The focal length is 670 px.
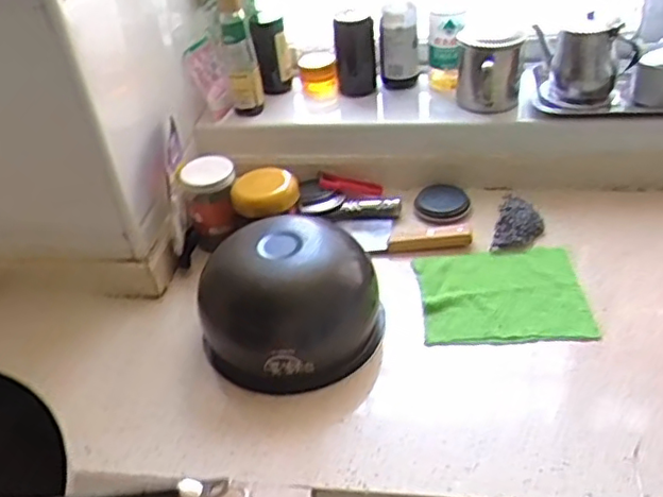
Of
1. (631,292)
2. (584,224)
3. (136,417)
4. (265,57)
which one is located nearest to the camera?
(136,417)

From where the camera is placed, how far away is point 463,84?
100.8cm

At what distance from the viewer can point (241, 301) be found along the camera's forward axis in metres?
0.752

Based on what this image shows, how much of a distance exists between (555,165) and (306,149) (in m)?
0.380

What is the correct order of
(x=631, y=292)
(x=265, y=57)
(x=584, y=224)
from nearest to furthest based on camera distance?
(x=631, y=292)
(x=584, y=224)
(x=265, y=57)

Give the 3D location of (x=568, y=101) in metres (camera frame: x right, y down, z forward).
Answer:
(0.357, -0.221, 1.006)

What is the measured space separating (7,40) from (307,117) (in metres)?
0.523

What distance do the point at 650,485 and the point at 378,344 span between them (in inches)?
12.73

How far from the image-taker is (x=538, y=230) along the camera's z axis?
947mm

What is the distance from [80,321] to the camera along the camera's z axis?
2.967 feet

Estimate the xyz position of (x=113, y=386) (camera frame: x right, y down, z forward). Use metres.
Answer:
(-0.260, 0.164, 0.806)

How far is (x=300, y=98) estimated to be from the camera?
1153 millimetres

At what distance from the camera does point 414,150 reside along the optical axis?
102.0cm

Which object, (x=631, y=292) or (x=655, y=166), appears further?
(x=655, y=166)

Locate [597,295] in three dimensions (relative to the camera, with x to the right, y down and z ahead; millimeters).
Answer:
(337, 60, 848)

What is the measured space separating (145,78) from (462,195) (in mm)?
589

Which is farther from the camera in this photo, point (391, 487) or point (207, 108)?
point (207, 108)

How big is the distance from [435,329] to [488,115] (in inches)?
15.69

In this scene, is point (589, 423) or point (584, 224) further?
point (584, 224)

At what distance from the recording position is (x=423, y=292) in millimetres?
871

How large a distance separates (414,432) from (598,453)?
0.185m

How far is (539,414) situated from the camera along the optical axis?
28.52 inches

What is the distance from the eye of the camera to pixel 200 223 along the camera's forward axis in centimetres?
95.8
